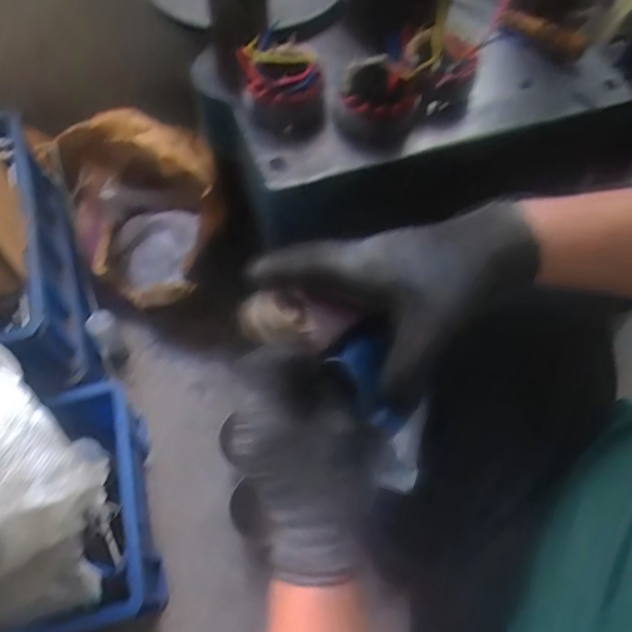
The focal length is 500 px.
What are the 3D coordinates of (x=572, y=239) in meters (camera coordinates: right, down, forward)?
(0.178, -0.053, 0.347)

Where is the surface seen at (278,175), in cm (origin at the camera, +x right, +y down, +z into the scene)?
(-3.8, -14.2, 50.8)

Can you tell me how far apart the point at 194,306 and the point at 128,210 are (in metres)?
0.196

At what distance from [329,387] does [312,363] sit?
0.020 meters

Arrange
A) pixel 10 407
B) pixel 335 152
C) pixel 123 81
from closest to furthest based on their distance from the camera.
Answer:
pixel 10 407 → pixel 335 152 → pixel 123 81

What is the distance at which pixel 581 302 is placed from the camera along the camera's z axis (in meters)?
0.391

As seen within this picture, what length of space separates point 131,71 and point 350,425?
0.834 meters

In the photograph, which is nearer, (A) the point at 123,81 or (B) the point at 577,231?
(B) the point at 577,231

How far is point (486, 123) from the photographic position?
1.887ft

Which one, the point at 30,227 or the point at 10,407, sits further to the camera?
the point at 30,227

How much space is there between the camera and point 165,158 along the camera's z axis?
2.217 ft

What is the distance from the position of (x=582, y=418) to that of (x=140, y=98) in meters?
0.905

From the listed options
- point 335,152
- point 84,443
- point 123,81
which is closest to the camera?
point 335,152

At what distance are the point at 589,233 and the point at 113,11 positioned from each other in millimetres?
822

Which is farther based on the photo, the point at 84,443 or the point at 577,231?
the point at 84,443

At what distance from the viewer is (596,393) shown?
439mm

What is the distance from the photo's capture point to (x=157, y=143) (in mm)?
678

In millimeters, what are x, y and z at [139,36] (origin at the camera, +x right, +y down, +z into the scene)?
(-296, -468, 841)

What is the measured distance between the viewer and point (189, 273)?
77.7cm

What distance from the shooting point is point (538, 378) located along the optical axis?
0.444 m

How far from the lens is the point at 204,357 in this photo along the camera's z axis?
865 millimetres

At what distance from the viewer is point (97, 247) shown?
0.821 metres

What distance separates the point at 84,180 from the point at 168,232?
0.533 ft
